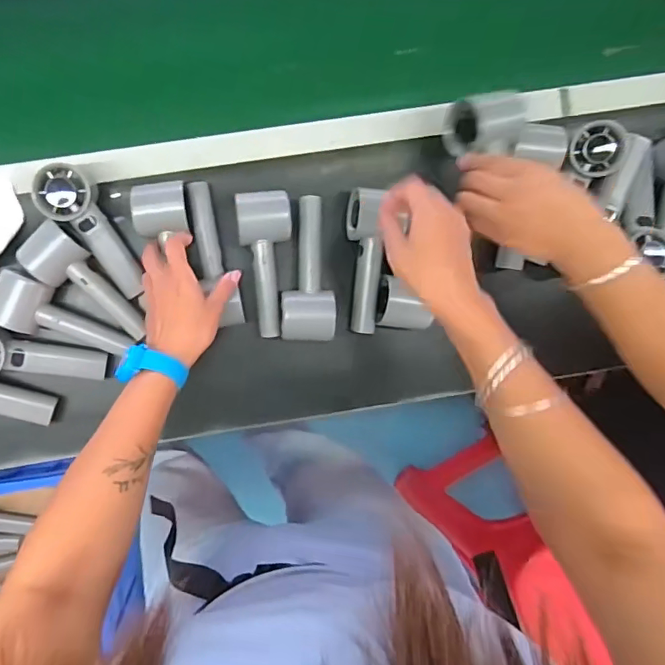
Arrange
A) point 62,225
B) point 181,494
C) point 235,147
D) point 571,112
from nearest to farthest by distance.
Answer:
point 62,225 → point 235,147 → point 571,112 → point 181,494

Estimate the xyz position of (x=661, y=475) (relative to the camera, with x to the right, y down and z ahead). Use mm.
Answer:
(481, 212, 855)

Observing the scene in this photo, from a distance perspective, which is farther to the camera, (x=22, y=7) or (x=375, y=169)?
(x=22, y=7)

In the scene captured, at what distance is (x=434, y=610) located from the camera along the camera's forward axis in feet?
0.73

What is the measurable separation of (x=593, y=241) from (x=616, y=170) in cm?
17.3

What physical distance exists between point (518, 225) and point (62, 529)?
0.46 meters

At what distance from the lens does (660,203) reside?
0.64m

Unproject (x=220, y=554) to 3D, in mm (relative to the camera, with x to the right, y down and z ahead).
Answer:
(-108, 206, 472)

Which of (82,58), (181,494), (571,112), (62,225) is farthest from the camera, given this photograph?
(82,58)

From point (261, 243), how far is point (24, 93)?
656 millimetres

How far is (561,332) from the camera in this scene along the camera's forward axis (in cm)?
65.5

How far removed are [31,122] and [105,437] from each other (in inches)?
31.07

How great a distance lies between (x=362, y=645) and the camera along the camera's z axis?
0.738 ft

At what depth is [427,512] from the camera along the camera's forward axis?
120.8 centimetres

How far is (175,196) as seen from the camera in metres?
0.51

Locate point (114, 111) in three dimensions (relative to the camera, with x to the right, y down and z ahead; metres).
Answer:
(-0.405, -0.408, 0.881)

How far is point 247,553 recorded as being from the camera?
45.6 cm

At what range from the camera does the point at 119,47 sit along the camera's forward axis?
0.81m

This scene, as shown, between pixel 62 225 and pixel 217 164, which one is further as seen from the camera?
pixel 217 164

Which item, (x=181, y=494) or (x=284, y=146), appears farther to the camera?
(x=181, y=494)

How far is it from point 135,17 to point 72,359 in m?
0.59

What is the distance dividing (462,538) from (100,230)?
94.0cm

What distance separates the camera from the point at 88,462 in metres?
0.37
